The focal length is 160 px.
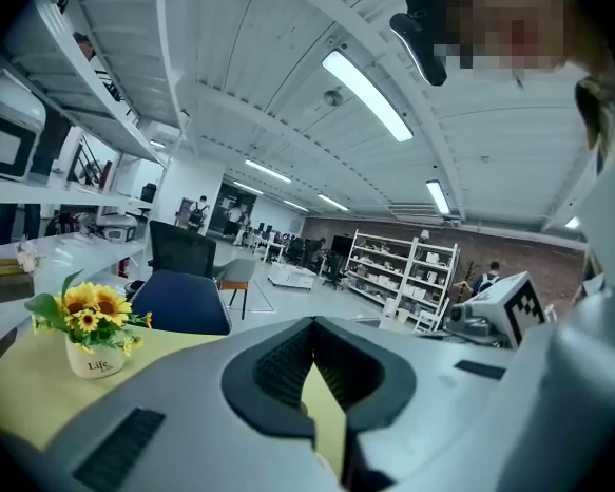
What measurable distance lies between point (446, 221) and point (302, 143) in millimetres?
3829

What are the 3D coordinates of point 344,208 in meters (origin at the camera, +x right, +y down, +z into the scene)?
(1.180, -1.195, 4.917)

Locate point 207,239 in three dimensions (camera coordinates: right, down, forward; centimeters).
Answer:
(-60.4, -3.8, 86.9)

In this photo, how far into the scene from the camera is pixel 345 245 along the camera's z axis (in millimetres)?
4933

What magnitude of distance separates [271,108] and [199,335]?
2934mm

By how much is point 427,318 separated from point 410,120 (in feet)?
12.413

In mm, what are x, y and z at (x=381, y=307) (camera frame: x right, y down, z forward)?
(1939, 1642, 3848)

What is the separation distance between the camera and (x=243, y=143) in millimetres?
3275

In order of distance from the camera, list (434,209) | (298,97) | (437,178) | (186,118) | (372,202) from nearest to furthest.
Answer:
1. (186,118)
2. (298,97)
3. (437,178)
4. (434,209)
5. (372,202)

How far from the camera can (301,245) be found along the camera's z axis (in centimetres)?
486.2

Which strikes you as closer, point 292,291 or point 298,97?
point 298,97

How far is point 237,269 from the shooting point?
149.7 cm

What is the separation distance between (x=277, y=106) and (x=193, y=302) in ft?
8.948

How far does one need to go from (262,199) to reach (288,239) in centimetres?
149.0

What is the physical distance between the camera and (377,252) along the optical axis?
4.438m

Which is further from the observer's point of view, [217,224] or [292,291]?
[217,224]

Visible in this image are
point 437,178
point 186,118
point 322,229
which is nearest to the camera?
point 186,118

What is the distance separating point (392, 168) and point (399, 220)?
6.933ft

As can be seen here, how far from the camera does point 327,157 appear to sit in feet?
9.671

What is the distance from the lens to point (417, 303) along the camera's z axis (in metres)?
3.371

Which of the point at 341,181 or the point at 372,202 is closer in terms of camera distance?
the point at 341,181

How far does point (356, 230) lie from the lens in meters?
4.916

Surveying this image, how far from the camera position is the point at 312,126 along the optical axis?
2237 mm
